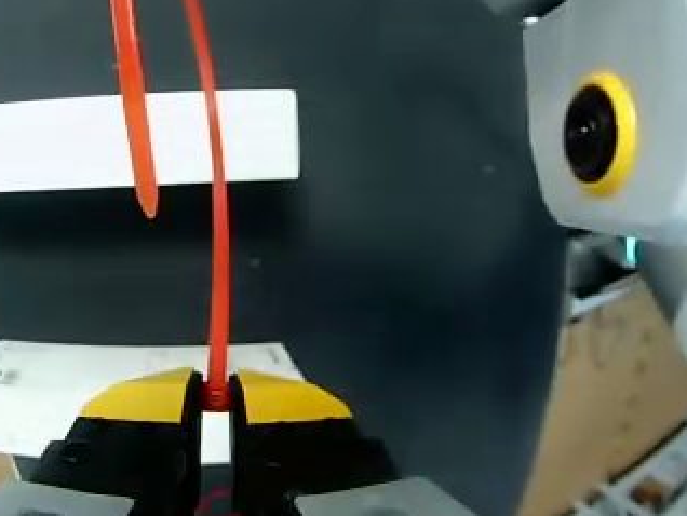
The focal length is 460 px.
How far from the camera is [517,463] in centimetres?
61.8

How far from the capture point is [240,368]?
0.379 m

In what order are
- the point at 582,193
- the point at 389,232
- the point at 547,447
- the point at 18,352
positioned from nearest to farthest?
the point at 582,193 < the point at 18,352 < the point at 389,232 < the point at 547,447

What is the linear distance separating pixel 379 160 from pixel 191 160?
0.216m

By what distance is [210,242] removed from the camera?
40.2 centimetres

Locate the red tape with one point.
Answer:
[217, 206]

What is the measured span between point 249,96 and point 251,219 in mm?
146

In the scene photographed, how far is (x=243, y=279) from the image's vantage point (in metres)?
0.419

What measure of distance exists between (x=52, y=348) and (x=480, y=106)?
1.657 ft

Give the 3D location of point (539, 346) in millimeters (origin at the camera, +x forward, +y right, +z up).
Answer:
(577, 269, -126)

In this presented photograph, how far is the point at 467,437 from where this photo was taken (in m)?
0.563

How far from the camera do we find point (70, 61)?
0.324m

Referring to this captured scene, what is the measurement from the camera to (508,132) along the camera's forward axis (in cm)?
50.0

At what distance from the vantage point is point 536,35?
0.371 feet

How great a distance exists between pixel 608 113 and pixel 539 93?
1.33 inches

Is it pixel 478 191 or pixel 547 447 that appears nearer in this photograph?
pixel 478 191

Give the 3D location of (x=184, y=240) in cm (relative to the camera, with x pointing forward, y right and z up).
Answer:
(39.3, -14.1, 1.4)

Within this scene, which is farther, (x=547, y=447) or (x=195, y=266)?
(x=547, y=447)
